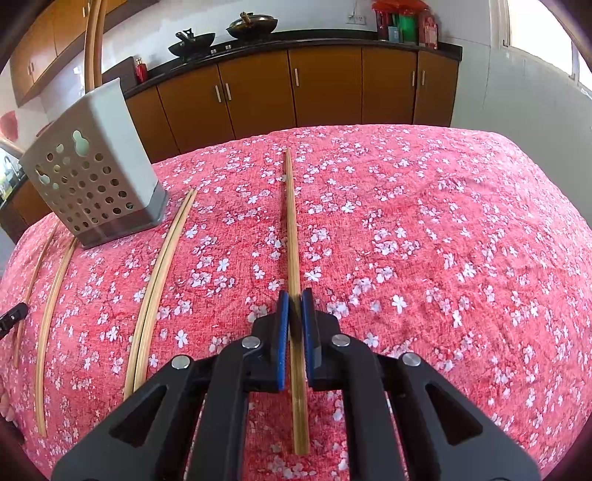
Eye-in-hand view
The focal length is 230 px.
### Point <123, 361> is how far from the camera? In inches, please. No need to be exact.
4 inches

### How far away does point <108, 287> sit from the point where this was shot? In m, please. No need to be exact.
0.14 meters

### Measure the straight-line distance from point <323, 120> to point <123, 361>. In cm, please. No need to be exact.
142 centimeters

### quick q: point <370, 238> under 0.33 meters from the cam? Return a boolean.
true

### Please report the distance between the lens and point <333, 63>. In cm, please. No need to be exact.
96 centimeters

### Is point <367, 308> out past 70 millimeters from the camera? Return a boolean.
true

